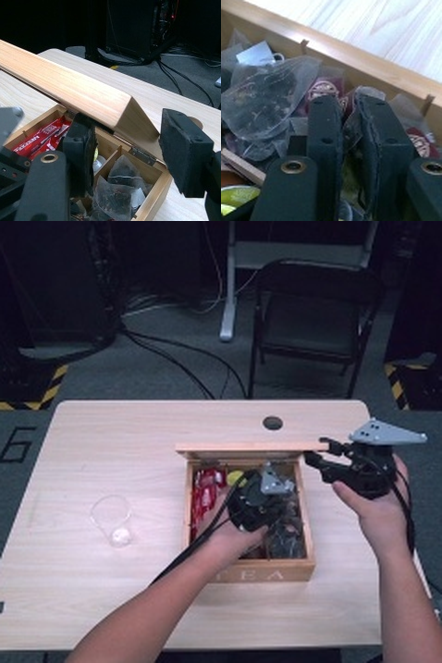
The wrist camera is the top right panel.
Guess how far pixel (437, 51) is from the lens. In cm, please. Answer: around 24.9 cm
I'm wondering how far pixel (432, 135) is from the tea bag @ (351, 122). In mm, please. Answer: around 68 mm
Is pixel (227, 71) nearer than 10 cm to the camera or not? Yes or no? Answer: no
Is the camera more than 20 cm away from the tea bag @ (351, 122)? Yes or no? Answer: no
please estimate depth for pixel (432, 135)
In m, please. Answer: around 0.157 m
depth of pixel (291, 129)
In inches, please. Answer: around 6.1 in
